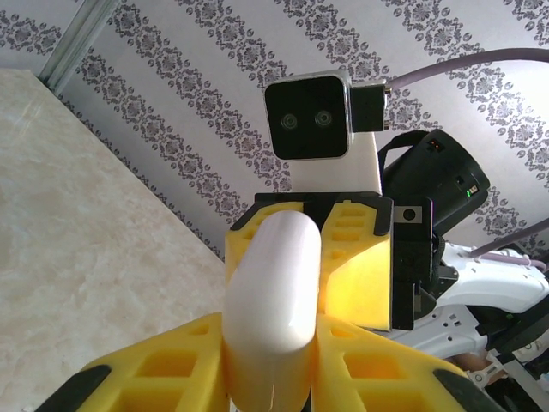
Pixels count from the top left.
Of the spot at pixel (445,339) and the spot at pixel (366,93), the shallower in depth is the spot at pixel (366,93).
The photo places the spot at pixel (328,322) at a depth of eight centimetres.
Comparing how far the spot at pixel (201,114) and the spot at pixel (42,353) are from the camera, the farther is the spot at pixel (201,114).
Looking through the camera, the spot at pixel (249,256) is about nine centimetres away.
